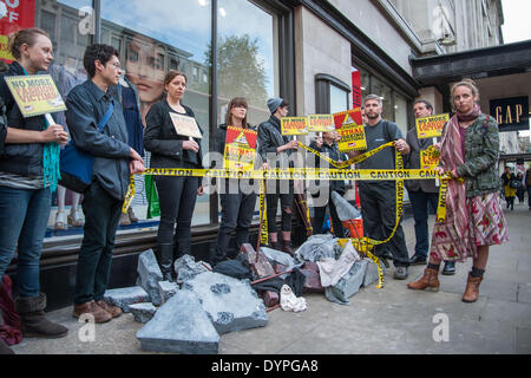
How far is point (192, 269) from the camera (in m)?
3.593
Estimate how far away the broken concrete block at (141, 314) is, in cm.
287.1
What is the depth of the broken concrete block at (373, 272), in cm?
398.0
